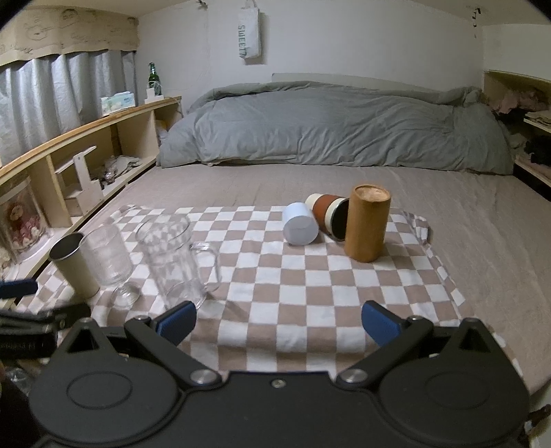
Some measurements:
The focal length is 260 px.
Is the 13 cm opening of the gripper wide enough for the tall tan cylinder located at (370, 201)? Yes.
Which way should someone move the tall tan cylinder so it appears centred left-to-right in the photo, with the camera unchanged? Left.
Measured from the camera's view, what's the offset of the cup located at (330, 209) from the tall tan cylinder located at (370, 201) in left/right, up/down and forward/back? Left 4.6 cm; down 0.3 cm; forward 8.8 cm.
